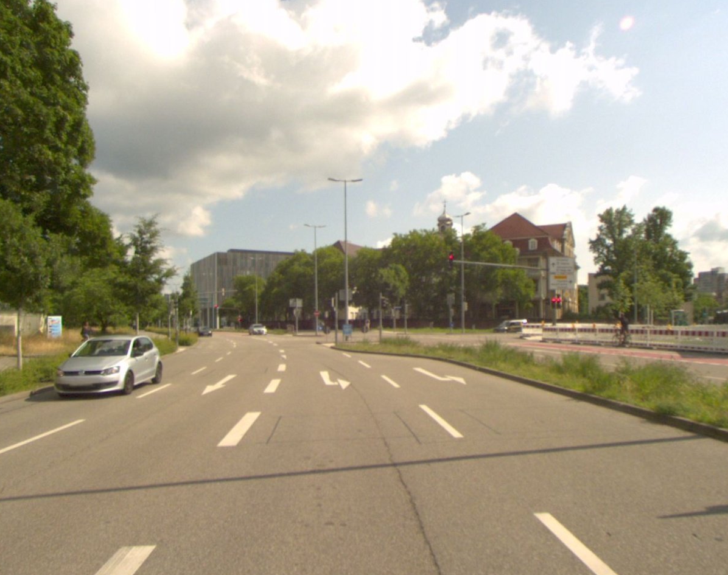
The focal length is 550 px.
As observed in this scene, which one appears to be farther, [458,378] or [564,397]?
[458,378]

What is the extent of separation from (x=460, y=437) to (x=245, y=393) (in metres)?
7.23

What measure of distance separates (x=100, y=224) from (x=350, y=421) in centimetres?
2355

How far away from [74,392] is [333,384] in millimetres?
6304

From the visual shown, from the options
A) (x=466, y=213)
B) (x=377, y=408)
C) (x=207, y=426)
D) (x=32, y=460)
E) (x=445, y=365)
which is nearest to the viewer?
(x=32, y=460)

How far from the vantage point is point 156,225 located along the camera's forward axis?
86.9 feet

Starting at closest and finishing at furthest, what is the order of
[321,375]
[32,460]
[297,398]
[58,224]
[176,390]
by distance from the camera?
[32,460]
[297,398]
[176,390]
[321,375]
[58,224]

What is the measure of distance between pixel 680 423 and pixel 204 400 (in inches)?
369

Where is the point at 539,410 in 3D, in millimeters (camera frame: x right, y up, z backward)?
(3150, -2256, -10034)

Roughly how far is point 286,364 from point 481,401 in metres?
12.6

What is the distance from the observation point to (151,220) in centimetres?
2642

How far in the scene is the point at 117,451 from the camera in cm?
747

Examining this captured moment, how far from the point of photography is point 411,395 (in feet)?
41.1

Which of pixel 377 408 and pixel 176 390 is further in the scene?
pixel 176 390

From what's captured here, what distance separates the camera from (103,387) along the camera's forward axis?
12260 millimetres

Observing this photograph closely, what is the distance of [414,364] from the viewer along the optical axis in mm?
20261

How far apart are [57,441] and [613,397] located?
9.26 m

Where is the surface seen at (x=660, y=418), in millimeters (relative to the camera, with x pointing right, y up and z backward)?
(4204, -1897, -7960)

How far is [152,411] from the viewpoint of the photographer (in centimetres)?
1101

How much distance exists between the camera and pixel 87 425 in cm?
974

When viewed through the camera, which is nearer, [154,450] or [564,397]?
[154,450]

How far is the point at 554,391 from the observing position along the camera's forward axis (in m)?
11.7

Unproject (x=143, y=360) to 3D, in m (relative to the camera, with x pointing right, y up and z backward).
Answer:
(-5.83, -1.95, -14.20)
